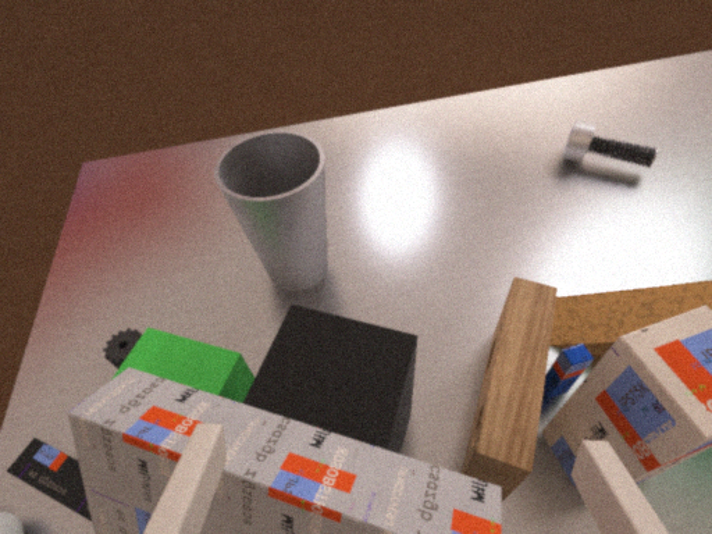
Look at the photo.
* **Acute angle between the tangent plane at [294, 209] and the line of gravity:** 6°
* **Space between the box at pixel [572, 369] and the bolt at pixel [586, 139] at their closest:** 234 mm
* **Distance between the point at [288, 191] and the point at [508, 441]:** 239 mm
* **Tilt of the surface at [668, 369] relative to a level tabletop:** 0°
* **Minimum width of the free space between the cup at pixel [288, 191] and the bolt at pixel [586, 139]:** 255 mm
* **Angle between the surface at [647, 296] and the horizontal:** 29°
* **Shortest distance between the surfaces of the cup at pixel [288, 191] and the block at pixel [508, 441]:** 137 mm
